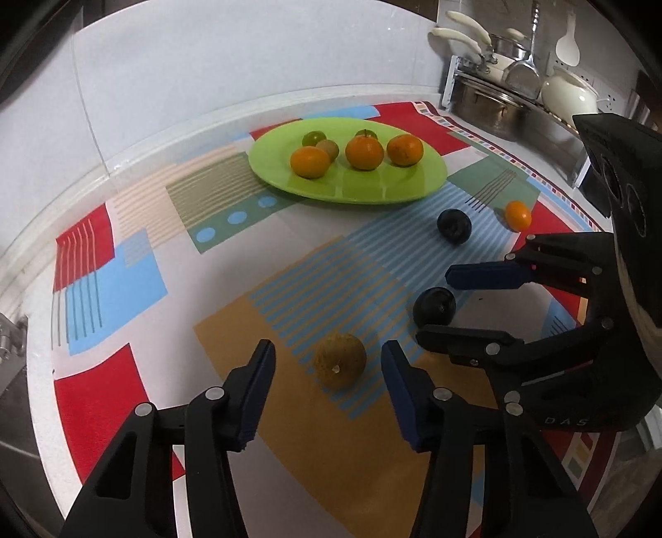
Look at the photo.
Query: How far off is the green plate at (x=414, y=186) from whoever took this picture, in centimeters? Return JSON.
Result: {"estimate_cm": 21.4}
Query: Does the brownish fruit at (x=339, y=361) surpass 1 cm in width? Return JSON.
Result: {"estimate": true}
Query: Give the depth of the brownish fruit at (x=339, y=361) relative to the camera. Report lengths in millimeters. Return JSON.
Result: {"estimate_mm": 111}
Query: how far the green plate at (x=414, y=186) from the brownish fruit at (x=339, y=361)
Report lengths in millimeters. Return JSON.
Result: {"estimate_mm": 177}
